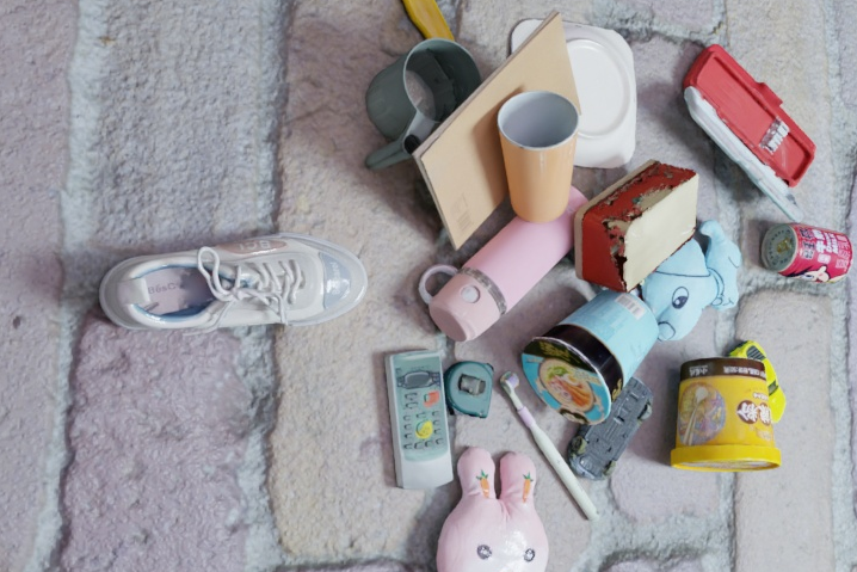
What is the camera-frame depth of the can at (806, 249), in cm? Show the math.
Opposite edges: (760, 243), (852, 260)
Actual size parallel to the image plane ≈ 11.2 cm
Size in pixels = √((852 - 760)² + (260 - 243)²) = 94 px
Focal length ≈ 1100 px
Distance from the camera = focal length · actual size / size in pixels = 1100 · 11.2 / 94 = 131.1 cm
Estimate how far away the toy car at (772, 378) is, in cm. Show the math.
Opposite edges: (738, 343), (784, 412)
Actual size parallel to the image plane ≈ 9.7 cm
Size in pixels = √((784 - 738)² + (412 - 343)²) = 83 px
Distance from the camera = focal length · actual size / size in pixels = 1100 · 9.7 / 83 = 128.6 cm
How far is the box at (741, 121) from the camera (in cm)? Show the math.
Opposite edges: (709, 45), (800, 221)
Actual size parallel to the image plane ≈ 23.5 cm
Size in pixels = √((800 - 709)² + (221 - 45)²) = 198 px
Distance from the camera = focal length · actual size / size in pixels = 1100 · 23.5 / 198 = 130.6 cm
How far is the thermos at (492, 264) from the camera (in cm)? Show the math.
Opposite edges: (423, 299), (587, 201)
Actual size parallel to the image plane ≈ 19.7 cm
Size in pixels = √((587 - 423)² + (299 - 201)²) = 191 px
Distance from the camera = focal length · actual size / size in pixels = 1100 · 19.7 / 191 = 113.5 cm
